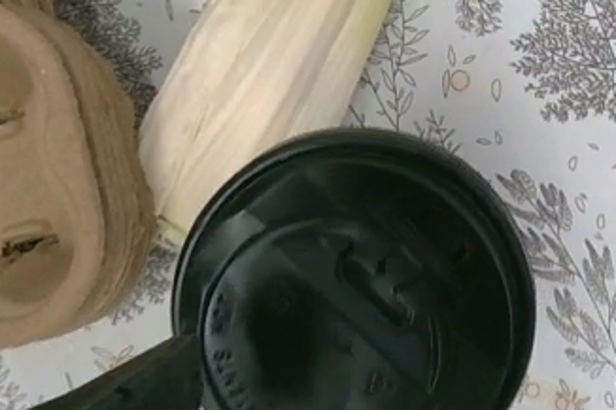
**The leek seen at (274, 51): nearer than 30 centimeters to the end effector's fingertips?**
Yes

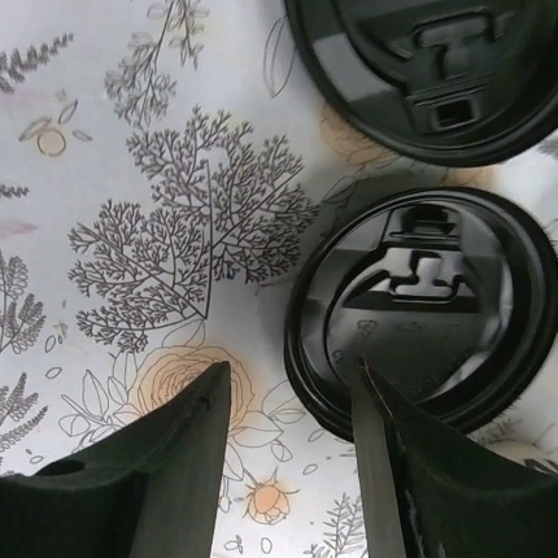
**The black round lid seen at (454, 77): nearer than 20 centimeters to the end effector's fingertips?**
Yes

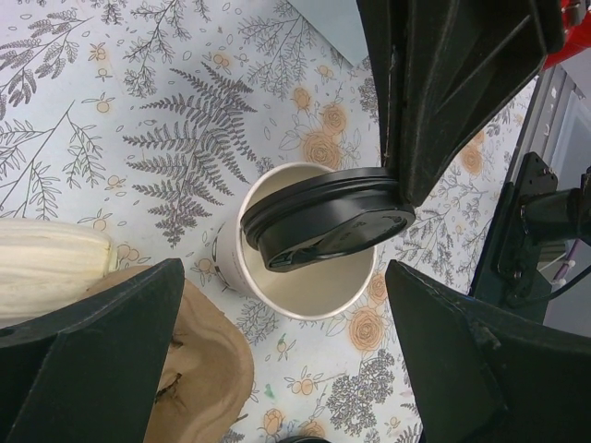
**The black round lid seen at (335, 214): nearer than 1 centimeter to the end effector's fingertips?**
No

